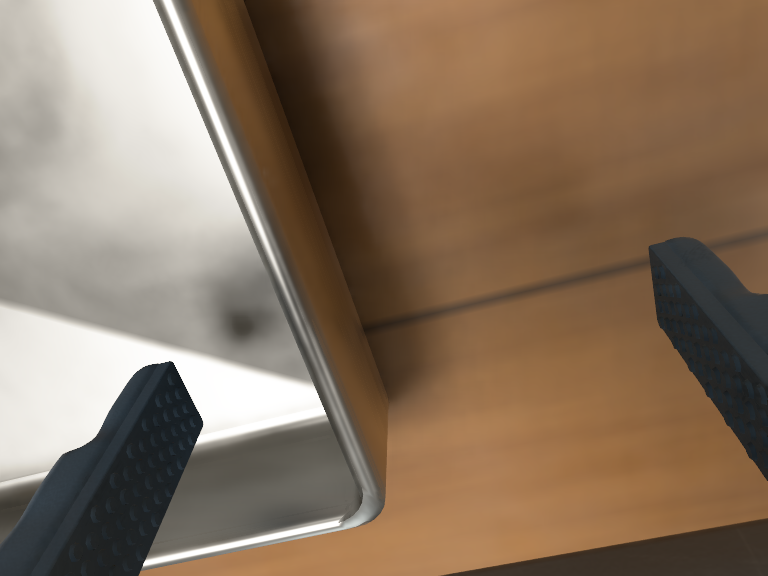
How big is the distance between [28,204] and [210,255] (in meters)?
0.047

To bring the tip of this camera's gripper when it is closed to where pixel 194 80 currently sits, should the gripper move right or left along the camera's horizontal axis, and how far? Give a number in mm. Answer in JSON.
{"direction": "left", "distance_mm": 39}

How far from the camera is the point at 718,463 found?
0.679 ft

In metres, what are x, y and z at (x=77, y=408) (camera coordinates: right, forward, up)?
(-0.092, 0.198, -0.036)

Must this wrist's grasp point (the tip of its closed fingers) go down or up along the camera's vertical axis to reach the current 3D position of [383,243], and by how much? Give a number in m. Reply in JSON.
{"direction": "up", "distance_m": 0.024}

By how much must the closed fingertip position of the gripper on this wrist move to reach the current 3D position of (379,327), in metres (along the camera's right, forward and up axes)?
(-0.007, 0.034, 0.001)

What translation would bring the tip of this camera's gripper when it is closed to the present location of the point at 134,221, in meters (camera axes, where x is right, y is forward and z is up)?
(-0.070, 0.016, 0.030)

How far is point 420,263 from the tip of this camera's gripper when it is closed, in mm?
32

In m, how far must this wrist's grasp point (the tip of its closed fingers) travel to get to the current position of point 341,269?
0.036

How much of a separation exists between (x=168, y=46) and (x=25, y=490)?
0.149 metres

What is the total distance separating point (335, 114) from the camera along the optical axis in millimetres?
162

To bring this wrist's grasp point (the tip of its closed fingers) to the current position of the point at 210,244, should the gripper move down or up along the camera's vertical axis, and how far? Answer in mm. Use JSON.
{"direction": "up", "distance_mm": 24}

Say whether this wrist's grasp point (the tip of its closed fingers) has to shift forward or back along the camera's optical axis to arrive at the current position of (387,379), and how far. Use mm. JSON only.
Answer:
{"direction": "forward", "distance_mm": 42}

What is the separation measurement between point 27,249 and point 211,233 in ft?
0.164

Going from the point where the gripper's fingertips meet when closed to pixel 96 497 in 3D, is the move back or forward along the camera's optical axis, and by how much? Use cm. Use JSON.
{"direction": "back", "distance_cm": 3.5}

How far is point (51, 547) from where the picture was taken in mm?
108

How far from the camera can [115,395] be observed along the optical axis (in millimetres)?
195

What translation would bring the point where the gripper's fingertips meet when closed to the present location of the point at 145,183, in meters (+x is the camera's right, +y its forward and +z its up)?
(-0.065, 0.012, 0.039)

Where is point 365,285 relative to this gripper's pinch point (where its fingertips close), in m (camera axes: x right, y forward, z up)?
(-0.011, 0.029, 0.013)

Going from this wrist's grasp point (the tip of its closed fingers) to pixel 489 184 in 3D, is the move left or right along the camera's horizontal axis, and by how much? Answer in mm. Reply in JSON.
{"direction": "right", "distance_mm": 21}
